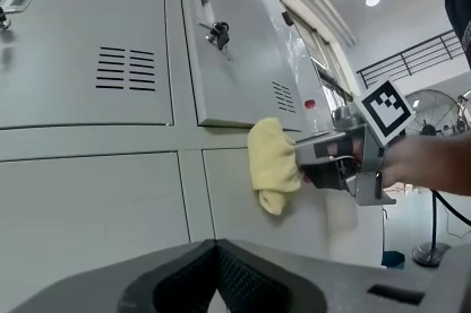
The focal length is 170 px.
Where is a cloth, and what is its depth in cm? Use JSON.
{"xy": [272, 158], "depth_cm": 21.4}
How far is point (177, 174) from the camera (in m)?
0.18
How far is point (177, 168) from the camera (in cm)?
18.6
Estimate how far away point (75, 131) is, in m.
0.14
